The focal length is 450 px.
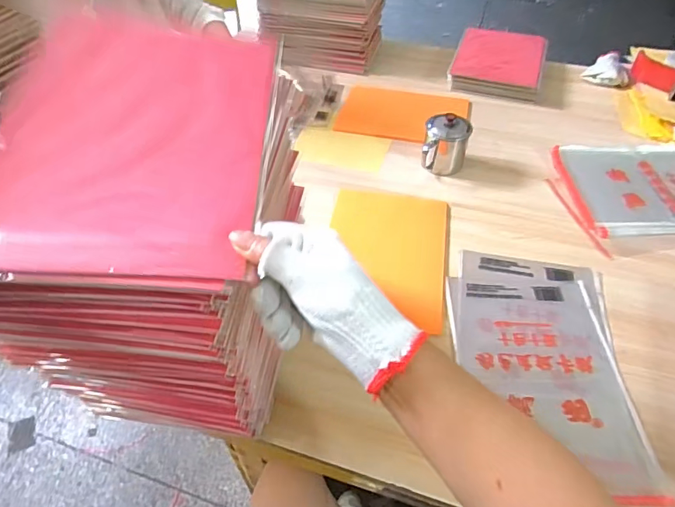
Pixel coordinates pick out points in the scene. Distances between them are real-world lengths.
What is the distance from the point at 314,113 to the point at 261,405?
77.3cm

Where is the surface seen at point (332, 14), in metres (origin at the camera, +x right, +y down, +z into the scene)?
(-0.013, -0.627, 1.189)

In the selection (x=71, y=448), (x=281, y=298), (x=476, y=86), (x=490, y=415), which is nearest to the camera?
(x=490, y=415)

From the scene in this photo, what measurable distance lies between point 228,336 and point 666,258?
0.813 m

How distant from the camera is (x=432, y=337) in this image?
0.669 meters

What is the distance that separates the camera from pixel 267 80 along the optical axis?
419 mm

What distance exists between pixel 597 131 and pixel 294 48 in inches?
31.21

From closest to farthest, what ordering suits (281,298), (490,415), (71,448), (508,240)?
(490,415) < (281,298) < (508,240) < (71,448)

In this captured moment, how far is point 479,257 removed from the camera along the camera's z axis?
788 mm

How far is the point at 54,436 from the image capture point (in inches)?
54.42

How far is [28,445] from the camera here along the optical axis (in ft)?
4.463

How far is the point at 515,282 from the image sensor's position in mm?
749

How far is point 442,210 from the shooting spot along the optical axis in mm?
850

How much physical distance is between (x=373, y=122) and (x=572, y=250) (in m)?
0.525

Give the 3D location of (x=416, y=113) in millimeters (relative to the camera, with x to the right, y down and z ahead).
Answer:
(188, -335, 1083)

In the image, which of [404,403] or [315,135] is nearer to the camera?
[404,403]

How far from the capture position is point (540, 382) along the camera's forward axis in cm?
62.8

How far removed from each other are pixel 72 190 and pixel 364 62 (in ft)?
3.416

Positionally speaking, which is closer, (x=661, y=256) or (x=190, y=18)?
(x=661, y=256)

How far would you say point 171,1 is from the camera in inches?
47.02

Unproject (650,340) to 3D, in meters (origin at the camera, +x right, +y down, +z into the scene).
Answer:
(0.456, 0.127, 0.660)

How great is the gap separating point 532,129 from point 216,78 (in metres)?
0.875
